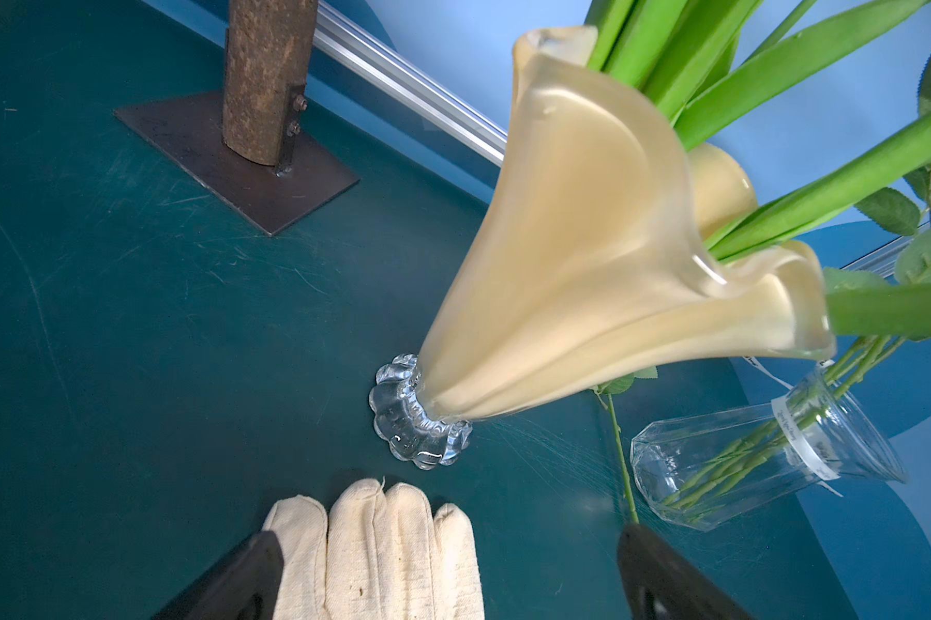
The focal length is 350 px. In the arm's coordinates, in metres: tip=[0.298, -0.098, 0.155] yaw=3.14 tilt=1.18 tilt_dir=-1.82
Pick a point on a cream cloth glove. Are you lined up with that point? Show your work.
Cream cloth glove: at (393, 562)
Going straight down, the gripper lands at: (325, 567)
Gap right in the image ≈ 0.037 m
Gap up in the image ≈ 0.003 m
Image right, in the arm's axes = (cos(yaw), sin(yaw)) = (cos(3.14), sin(3.14)) = (-1.000, 0.002)
Image up, in the arm's axes = (-sin(yaw), cos(yaw)) = (-0.002, -1.000)
Move = gap right * image right + gap up * image up = 0.037 * (-1.000, 0.002) + 0.003 * (-0.002, -1.000) = (-0.037, -0.003) m
Target = tip + move = (0.298, -0.098) + (-0.037, -0.003) = (0.261, -0.101) m
Length of the move = sqrt((-0.037)^2 + (-0.003)^2) = 0.037 m
Lined up (within 0.02 m)? 0.037 >= 0.02, so no
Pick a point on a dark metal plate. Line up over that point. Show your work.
Dark metal plate: at (176, 123)
Going straight down, the gripper lands at: (325, 567)
Gap right in the image ≈ -0.179 m
Gap up in the image ≈ 0.281 m
Image right, in the arm's axes = (cos(yaw), sin(yaw)) = (cos(3.14), sin(3.14)) = (-1.000, 0.002)
Image up, in the arm's axes = (-sin(yaw), cos(yaw)) = (-0.002, -1.000)
Move = gap right * image right + gap up * image up = -0.179 * (-1.000, 0.002) + 0.281 * (-0.002, -1.000) = (0.178, -0.281) m
Target = tip + move = (0.298, -0.098) + (0.178, -0.281) = (0.476, -0.379) m
Length of the move = sqrt(0.178^2 + (-0.281)^2) = 0.333 m
Already lined up (within 0.02 m)? 0.333 >= 0.02, so no
